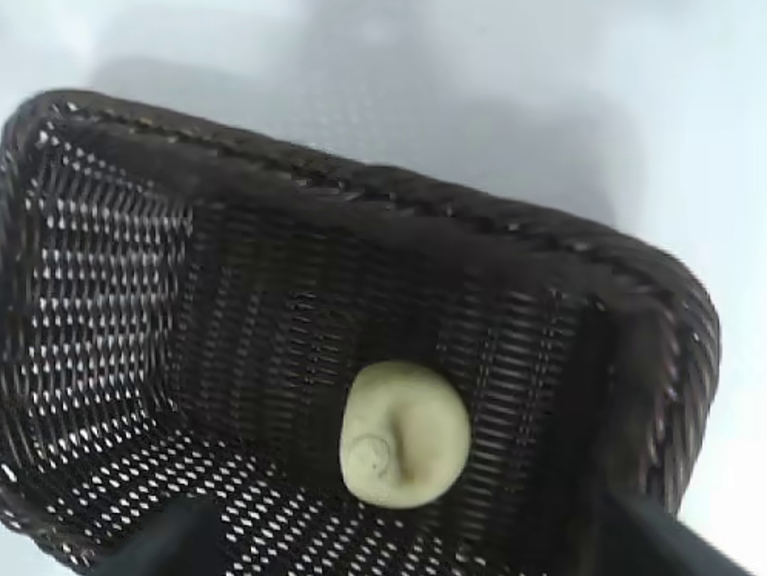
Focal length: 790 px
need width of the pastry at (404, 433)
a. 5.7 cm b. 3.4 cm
a
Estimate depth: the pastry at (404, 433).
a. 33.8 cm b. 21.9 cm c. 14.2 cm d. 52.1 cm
a
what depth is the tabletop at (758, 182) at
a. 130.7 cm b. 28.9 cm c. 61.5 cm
b
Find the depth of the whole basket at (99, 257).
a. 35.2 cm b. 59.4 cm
a
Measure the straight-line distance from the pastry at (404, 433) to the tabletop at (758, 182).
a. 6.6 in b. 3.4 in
a
